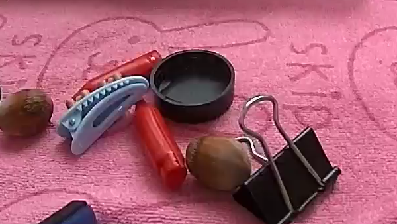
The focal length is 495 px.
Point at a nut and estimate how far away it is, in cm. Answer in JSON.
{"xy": [218, 162], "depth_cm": 16.0}
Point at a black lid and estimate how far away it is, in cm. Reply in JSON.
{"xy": [194, 87], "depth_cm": 20.0}
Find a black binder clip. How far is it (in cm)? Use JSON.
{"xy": [286, 175], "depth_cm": 16.3}
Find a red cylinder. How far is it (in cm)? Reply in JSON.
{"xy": [161, 143], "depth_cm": 17.1}
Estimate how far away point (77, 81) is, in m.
0.210
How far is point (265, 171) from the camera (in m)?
0.161
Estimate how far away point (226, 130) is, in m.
0.191
